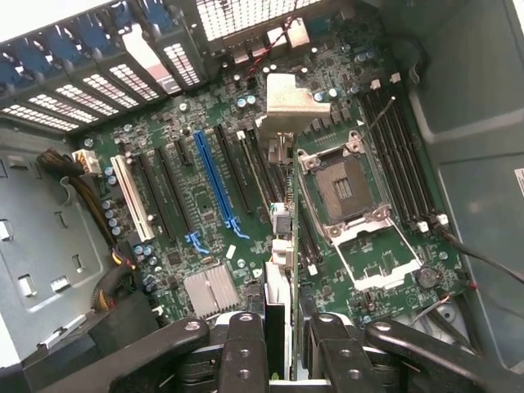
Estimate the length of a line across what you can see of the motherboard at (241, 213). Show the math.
Actual size ≈ 30.7 cm
Endpoints: (134, 255), (422, 143)
Apparent size = √((422 - 134)² + (255 - 143)²) = 309 px
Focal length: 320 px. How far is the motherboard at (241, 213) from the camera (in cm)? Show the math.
Distance = focal length · actual size / apparent size = 320 · 30.7 / 309 = 31.8 cm
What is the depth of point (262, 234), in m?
0.323
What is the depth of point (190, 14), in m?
0.227
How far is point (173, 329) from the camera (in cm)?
10.1
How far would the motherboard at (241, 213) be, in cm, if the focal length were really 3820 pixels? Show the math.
Distance = focal length · actual size / apparent size = 3820 · 30.7 / 309 = 379.5 cm
